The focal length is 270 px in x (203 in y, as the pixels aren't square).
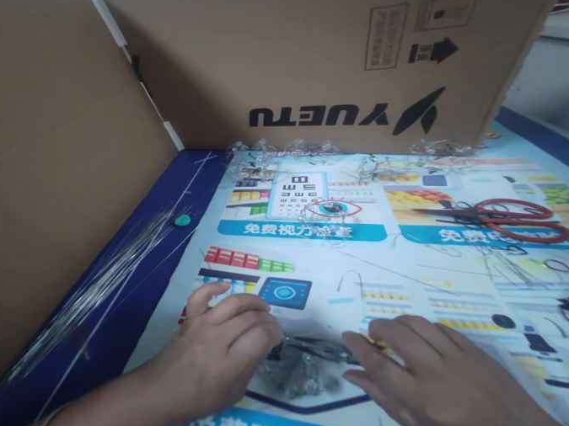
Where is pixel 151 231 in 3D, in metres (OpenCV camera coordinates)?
(-0.234, 0.044, 0.453)

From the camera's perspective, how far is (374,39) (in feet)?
1.242

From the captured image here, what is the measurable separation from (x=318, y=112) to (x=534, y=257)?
0.418 metres

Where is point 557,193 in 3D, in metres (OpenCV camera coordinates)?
(0.397, -0.046, 0.463)

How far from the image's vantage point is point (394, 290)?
0.354 metres

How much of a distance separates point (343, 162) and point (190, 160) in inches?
14.65

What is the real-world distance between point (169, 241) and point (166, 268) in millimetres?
63

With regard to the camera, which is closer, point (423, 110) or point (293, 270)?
point (293, 270)

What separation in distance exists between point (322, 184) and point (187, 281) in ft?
1.026

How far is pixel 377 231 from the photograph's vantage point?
16.60 inches

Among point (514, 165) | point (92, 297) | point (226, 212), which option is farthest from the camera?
point (514, 165)

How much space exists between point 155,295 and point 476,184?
53.9 cm

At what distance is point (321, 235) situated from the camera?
16.53 inches

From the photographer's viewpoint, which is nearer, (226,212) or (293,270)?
(293,270)

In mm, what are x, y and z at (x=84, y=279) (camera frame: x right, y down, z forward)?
(-294, 130, 380)

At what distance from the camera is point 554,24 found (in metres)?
0.629

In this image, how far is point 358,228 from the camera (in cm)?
42.8

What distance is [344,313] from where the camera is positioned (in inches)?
13.32

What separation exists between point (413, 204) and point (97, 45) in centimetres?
65.0

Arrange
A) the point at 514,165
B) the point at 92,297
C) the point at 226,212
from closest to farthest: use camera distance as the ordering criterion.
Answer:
the point at 92,297, the point at 226,212, the point at 514,165

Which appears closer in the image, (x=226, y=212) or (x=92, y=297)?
(x=92, y=297)

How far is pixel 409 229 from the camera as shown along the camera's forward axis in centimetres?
42.3

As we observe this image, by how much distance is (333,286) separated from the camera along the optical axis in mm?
358
